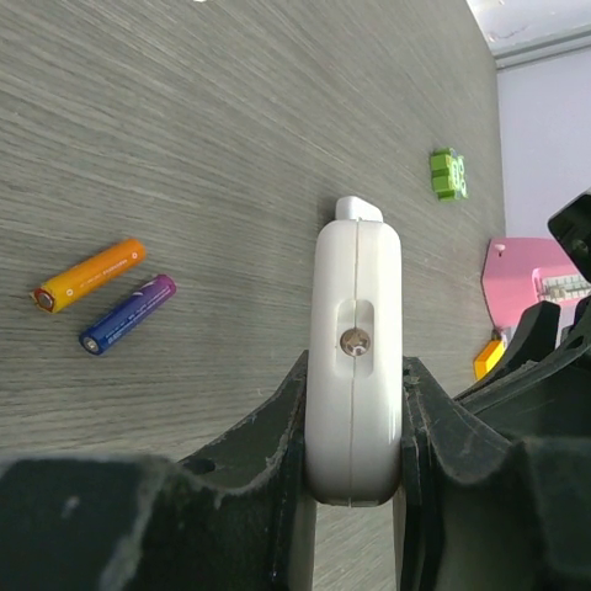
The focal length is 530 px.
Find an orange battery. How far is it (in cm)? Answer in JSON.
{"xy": [85, 277], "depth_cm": 18.5}
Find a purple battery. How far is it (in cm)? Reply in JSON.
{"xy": [115, 325], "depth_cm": 19.4}
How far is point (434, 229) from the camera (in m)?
0.55
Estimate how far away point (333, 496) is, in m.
0.09
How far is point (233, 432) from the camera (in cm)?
9.0
